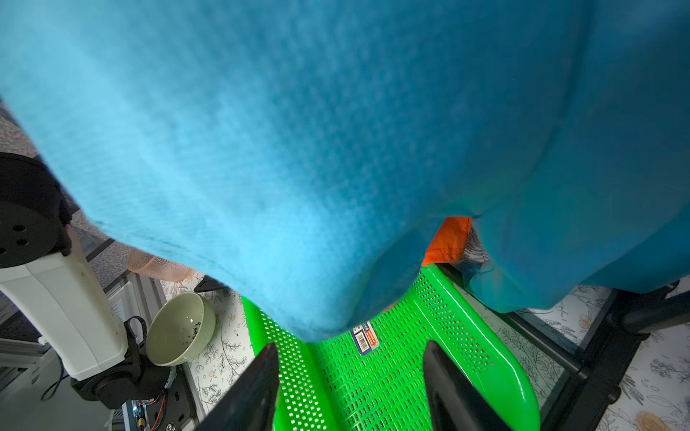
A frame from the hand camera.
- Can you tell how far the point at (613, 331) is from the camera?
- 11.4 inches
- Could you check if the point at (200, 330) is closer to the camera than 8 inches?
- no
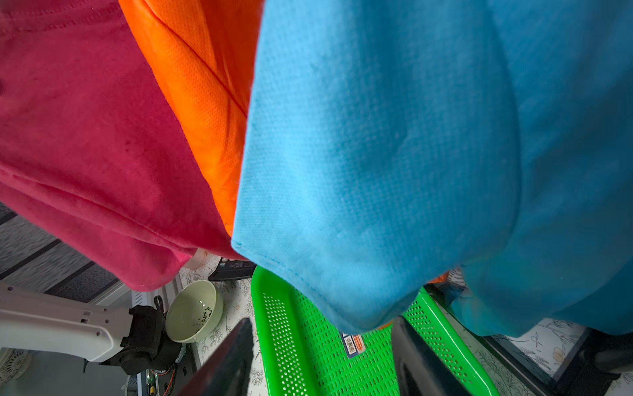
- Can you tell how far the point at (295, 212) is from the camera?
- 3.2 inches
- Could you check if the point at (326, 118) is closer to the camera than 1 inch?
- no
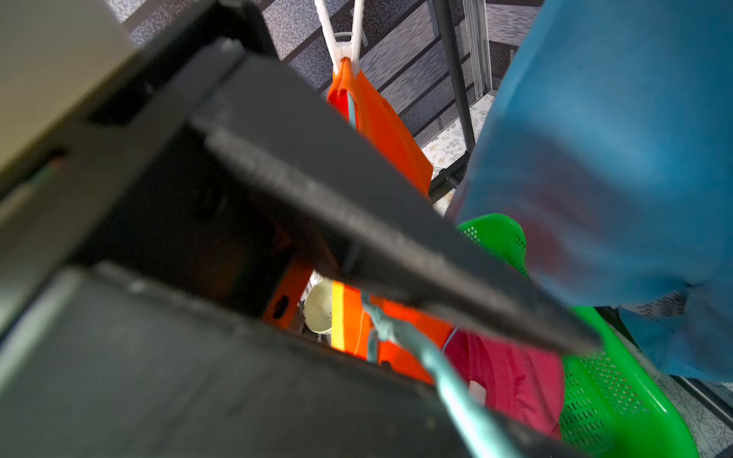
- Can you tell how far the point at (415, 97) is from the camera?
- 28.3 inches
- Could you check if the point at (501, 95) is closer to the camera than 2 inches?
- no
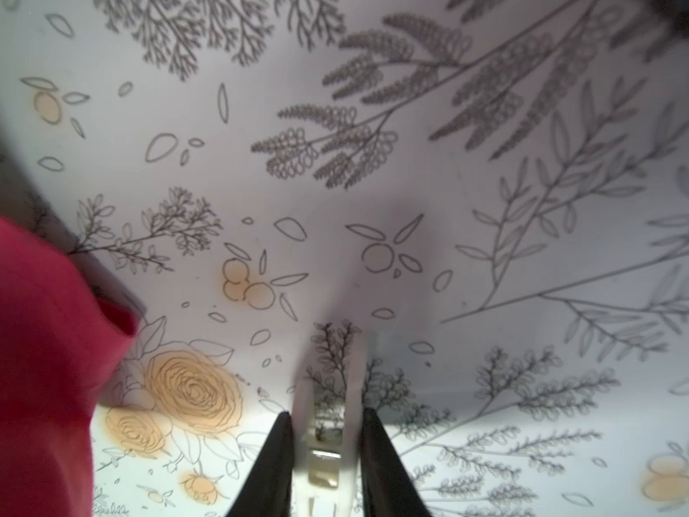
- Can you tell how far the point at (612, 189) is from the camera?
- 2.6 inches
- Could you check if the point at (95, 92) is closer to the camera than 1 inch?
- no
